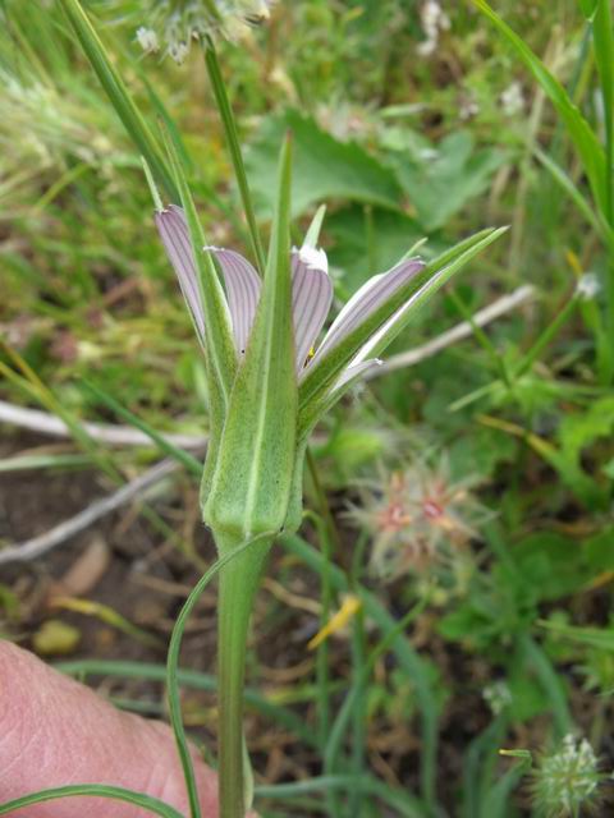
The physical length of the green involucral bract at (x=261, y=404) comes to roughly 41 mm.
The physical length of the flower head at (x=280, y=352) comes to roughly 42 mm.
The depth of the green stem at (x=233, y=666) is 156 mm.
